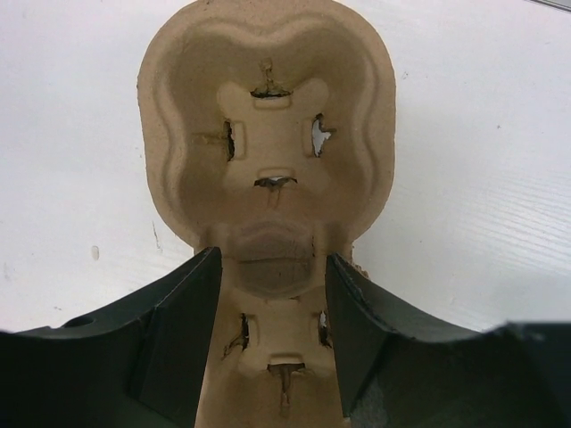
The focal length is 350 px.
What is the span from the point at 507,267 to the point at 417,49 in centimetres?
14.3

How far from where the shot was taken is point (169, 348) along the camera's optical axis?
8.3cm

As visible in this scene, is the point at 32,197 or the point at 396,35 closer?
the point at 396,35

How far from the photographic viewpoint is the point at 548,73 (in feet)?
0.647

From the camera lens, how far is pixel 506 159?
0.677 ft

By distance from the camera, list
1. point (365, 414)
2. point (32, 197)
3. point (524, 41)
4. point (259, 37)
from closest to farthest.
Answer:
point (365, 414), point (259, 37), point (524, 41), point (32, 197)

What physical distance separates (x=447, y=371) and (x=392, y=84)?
0.124m

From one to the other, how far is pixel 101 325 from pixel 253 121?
0.446 feet

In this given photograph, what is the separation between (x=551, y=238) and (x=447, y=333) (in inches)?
7.88

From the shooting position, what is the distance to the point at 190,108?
0.155m

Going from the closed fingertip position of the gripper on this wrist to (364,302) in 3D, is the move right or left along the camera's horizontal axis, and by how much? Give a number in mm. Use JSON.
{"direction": "right", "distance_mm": 25}

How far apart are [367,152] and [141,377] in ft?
0.381

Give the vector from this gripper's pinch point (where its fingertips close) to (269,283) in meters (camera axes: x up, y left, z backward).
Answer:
(-0.011, 0.001, -0.005)

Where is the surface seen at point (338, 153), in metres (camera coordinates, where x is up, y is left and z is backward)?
(0.030, -0.025, -0.162)

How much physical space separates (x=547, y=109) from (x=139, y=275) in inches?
10.58

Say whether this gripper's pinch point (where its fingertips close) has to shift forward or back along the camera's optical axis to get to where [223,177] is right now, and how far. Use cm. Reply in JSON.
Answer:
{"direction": "forward", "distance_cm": 3.1}

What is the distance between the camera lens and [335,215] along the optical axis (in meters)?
0.154

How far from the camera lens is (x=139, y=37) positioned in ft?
0.671

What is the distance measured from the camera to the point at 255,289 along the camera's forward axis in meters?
0.156

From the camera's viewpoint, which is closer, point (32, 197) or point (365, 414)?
point (365, 414)

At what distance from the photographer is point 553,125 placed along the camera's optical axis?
202mm

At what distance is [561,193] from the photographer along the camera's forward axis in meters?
0.208

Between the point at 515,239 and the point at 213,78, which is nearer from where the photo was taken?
the point at 213,78

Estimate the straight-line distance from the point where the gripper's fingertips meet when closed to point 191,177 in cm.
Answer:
5.1

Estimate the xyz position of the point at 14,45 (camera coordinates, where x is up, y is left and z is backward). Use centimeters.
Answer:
(10.4, 16.2, -20.9)

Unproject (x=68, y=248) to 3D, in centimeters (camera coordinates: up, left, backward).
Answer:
(-2.0, 14.2, -23.0)

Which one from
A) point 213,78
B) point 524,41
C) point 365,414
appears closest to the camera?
point 365,414
